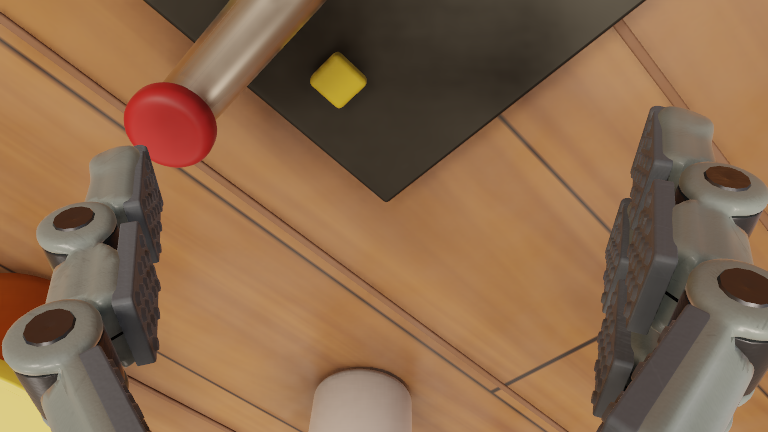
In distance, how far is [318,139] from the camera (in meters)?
0.230

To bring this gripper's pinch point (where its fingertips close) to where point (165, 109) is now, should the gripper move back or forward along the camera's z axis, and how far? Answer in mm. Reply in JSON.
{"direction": "forward", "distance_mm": 26}

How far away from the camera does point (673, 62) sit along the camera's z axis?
0.217 meters

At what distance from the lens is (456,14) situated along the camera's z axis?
0.648ft

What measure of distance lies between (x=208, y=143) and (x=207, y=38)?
32mm

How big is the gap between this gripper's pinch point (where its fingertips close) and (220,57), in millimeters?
66

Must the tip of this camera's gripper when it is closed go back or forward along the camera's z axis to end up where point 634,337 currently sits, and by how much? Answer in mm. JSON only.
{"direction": "back", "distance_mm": 36}

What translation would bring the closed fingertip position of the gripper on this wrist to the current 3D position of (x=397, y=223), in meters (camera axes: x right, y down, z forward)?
(0.005, 0.013, 0.124)

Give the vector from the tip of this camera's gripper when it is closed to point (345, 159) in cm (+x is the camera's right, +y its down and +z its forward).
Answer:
(-1.7, -1.4, 9.0)

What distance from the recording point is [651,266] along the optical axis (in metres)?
0.091

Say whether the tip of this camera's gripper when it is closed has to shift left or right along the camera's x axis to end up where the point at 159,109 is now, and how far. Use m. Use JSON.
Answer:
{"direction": "left", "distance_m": 0.069}

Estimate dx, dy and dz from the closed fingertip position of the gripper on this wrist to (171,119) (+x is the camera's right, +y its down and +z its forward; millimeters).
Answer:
(-66, -20, 28)

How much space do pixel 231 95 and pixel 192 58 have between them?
1.6 cm

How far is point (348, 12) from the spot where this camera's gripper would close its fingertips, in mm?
82

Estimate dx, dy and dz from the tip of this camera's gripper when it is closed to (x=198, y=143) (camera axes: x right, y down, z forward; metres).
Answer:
(-0.059, -0.013, 0.033)

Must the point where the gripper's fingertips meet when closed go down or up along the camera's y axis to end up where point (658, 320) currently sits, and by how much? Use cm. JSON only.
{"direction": "down", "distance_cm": 2.7}

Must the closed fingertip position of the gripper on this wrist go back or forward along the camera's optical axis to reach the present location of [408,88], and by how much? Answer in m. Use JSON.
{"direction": "forward", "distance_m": 0.069}

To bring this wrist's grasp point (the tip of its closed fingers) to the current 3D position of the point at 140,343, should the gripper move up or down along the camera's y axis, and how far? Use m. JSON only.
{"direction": "down", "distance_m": 0.033}

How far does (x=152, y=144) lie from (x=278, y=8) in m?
0.059

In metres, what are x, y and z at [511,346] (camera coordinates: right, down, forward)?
(0.072, 0.073, 0.320)
